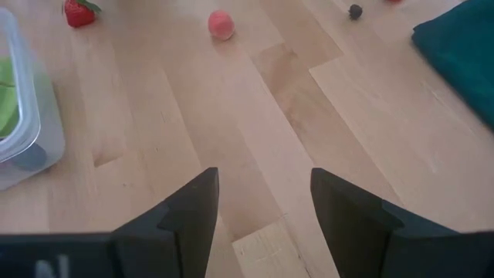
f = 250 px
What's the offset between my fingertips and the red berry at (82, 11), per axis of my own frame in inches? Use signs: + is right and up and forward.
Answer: -8.5, 3.8, 9.9
